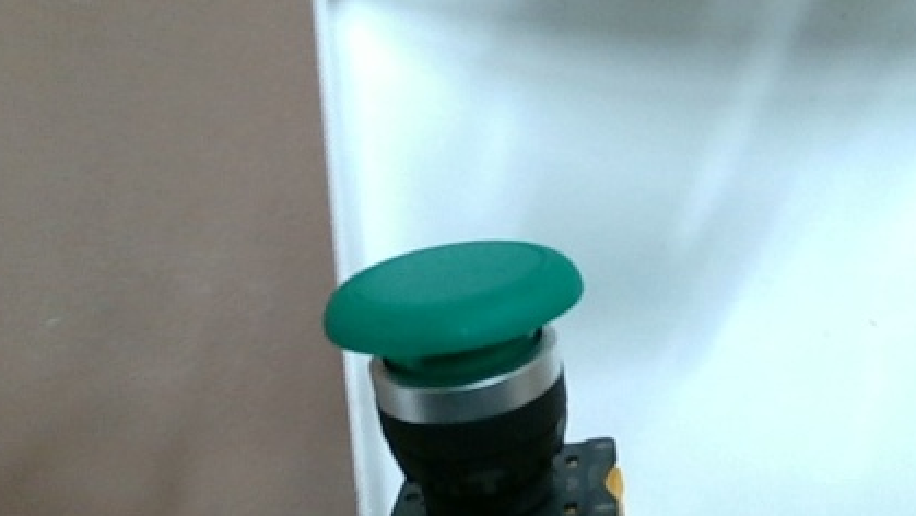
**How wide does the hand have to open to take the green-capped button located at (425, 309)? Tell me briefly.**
I'd estimate 0.039 metres.

